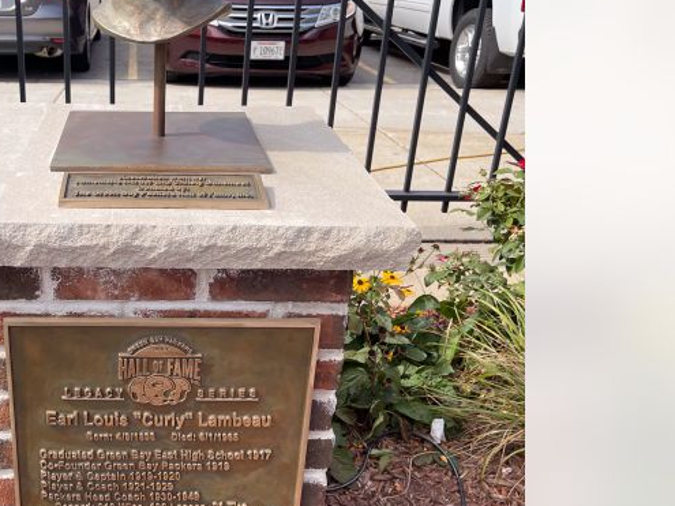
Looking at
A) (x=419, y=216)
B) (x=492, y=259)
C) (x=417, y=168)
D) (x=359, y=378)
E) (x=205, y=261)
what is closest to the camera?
(x=205, y=261)

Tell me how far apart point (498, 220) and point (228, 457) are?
1.94 metres

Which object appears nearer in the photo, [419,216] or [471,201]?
[471,201]

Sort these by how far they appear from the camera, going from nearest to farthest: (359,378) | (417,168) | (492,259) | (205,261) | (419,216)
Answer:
1. (205,261)
2. (359,378)
3. (492,259)
4. (419,216)
5. (417,168)

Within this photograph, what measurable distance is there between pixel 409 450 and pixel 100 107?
1508mm

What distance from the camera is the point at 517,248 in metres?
3.46

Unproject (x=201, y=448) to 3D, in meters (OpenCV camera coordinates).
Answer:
(-0.28, 0.41, 1.86)

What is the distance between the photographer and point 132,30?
1.82 m

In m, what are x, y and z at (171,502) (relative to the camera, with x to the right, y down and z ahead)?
(-0.35, 0.54, 1.90)

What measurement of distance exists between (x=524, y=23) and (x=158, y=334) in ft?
6.18

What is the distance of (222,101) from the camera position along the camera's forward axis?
5.76 m

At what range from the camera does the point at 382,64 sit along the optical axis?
3635 mm

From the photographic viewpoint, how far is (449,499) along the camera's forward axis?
112 inches

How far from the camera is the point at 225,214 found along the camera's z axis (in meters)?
1.69

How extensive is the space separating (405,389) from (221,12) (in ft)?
5.32

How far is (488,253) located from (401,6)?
546 cm

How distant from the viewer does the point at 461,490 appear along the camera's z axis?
2849 millimetres

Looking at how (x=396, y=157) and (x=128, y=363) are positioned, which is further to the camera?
(x=396, y=157)

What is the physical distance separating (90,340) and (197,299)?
225 mm

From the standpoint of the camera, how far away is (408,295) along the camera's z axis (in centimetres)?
338

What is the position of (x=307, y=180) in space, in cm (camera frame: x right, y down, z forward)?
(-6, -15, 193)

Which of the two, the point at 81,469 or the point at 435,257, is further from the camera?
the point at 435,257

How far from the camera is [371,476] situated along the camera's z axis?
287cm
